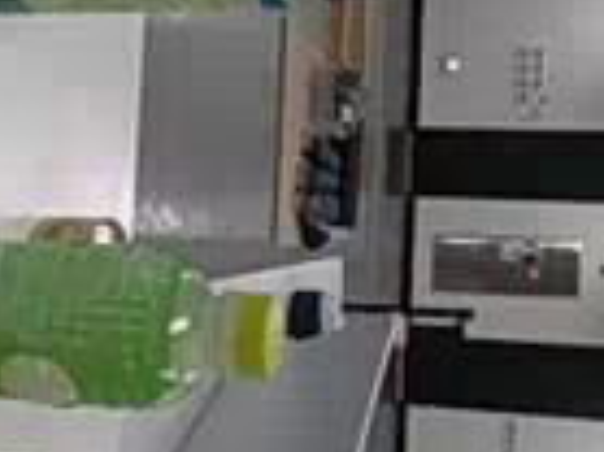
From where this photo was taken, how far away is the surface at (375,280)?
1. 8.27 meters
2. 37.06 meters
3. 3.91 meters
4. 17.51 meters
1
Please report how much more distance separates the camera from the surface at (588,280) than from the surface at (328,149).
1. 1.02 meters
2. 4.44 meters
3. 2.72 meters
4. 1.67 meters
2
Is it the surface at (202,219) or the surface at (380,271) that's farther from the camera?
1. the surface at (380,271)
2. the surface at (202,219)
1
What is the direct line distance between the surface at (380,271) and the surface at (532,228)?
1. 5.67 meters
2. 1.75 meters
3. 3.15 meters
2
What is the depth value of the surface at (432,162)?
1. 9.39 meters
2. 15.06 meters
1
